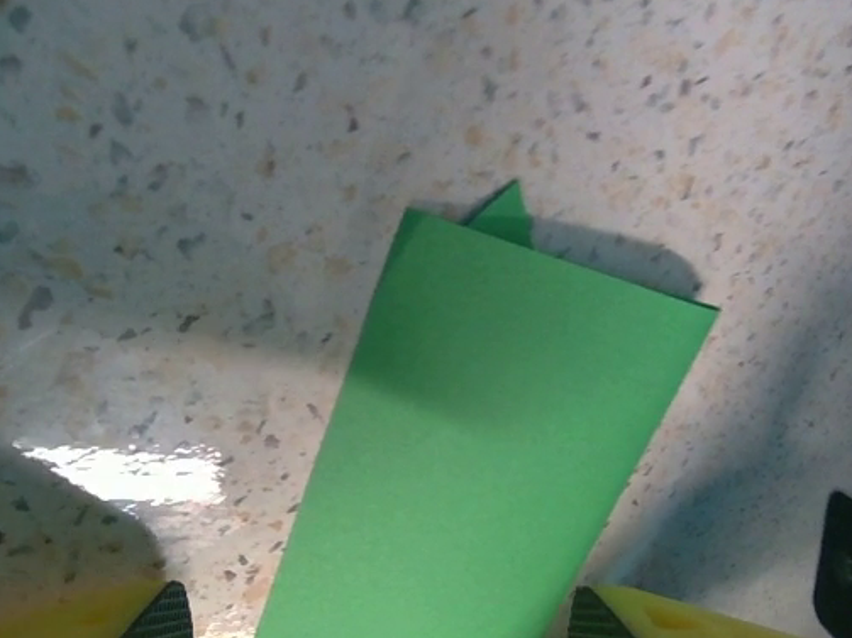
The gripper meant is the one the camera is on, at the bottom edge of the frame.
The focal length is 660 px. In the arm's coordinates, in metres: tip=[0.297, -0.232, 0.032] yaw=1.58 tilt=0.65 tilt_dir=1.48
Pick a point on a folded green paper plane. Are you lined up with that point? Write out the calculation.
Folded green paper plane: pixel (480, 510)
Where the gripper would land if lowered straight down: (300, 529)
Offset right in the image ≈ 0.040 m
Offset up in the image ≈ -0.016 m (as if seen from straight overhead; perspective puts the point's pixel above the landing spot)
Image right, in the arm's axes = (cos(yaw), sin(yaw)) = (cos(1.58), sin(1.58)) = (-0.009, 1.000)
Image up, in the arm's axes = (-sin(yaw), cos(yaw)) = (-1.000, -0.009)
Move = offset right * image right + offset up * image up = 0.040 * (-0.009, 1.000) + (-0.016) * (-1.000, -0.009) = (0.016, 0.040) m
New position = tip + move = (0.297, -0.232) + (0.016, 0.040) = (0.313, -0.192) m
Distance to move = sqrt(0.016^2 + 0.040^2) = 0.043 m
Lined up (within 0.02 m)? 0.043 >= 0.02, so no
